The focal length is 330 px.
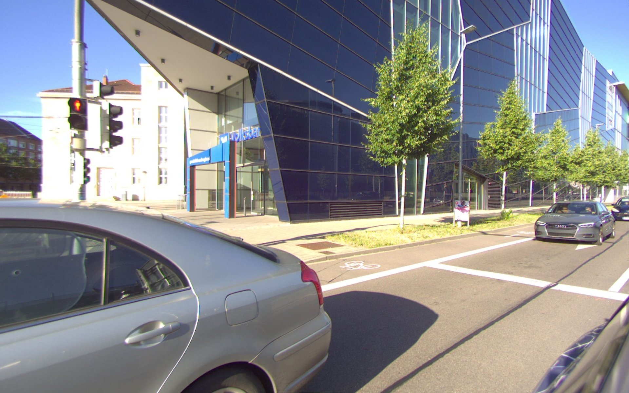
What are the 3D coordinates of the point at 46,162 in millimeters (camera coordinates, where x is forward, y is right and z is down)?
(39000, -31699, -3458)

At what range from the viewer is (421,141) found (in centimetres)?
1165

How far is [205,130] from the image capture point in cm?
2325

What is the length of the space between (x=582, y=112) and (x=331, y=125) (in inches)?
1956

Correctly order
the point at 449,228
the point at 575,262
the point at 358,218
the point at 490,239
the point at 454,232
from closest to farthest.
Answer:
the point at 575,262, the point at 490,239, the point at 454,232, the point at 449,228, the point at 358,218

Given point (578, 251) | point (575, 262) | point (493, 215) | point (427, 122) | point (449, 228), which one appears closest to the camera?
point (575, 262)

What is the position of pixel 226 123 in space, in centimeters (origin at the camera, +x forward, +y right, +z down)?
(2438, -627, -500)

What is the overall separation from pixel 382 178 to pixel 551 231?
27.9 feet

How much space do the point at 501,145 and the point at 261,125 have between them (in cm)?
1277

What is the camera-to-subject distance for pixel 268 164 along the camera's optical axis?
46.6 ft

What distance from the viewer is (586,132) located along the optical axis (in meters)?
30.5

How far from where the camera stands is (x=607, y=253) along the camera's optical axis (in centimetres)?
849

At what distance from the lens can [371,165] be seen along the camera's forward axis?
1752cm

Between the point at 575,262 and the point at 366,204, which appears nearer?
the point at 575,262

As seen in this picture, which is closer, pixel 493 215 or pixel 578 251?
pixel 578 251

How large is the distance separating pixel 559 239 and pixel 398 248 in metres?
6.22

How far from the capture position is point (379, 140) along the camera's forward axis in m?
11.6

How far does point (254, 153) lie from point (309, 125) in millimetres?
11660

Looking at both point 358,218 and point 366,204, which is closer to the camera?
point 358,218

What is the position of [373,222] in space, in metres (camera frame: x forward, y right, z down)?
(14.85, 2.89, 1.31)

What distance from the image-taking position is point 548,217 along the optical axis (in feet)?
36.6

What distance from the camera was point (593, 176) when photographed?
30.1 m

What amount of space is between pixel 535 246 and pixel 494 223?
6.07 meters
